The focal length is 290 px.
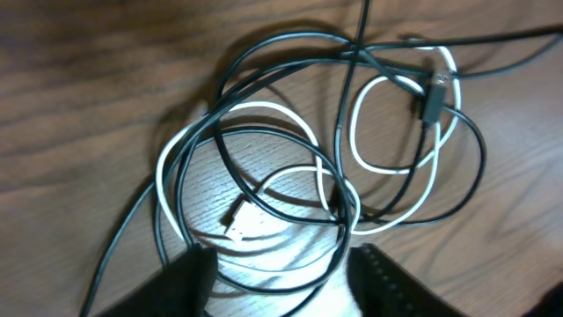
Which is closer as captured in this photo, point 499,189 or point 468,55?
point 468,55

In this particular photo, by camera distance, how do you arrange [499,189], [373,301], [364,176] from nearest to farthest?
[373,301]
[364,176]
[499,189]

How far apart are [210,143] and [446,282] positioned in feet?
0.909

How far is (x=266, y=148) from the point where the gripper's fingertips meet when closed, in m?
0.104

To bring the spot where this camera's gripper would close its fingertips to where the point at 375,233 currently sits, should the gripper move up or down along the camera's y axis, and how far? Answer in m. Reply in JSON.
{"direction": "down", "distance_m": 0.030}

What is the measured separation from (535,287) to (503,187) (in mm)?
176

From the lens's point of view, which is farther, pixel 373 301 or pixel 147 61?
pixel 147 61

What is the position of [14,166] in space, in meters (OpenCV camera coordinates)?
(-0.140, 0.004, 0.147)

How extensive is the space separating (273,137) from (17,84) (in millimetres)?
136

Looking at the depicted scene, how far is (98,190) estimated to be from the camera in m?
0.163

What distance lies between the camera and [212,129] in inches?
6.82

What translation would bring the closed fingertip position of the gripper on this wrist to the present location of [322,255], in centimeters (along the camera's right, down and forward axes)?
(3.2, 4.3, 13.0)

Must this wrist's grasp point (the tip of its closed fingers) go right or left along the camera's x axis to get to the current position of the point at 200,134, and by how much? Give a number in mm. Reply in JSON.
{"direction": "left", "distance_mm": 47}

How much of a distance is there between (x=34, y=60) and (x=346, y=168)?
7.65 inches

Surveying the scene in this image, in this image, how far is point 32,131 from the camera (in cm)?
14.6

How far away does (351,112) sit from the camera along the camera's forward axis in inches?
8.09

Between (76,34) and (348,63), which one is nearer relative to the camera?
(76,34)

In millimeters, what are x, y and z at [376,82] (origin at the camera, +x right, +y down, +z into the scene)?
(67, -55, 205)

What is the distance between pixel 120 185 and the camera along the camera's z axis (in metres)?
0.166

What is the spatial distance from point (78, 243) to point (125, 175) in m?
0.049

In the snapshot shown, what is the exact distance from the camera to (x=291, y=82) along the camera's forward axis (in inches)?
7.30

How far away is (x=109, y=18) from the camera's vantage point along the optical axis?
14.5 centimetres

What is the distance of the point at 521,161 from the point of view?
0.283m

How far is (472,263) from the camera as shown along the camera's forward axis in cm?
29.8

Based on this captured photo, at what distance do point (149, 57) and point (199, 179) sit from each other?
0.247ft

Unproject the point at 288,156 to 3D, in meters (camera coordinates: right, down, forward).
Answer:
(0.004, -0.002, 0.198)

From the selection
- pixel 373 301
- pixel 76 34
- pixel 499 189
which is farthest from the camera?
pixel 499 189
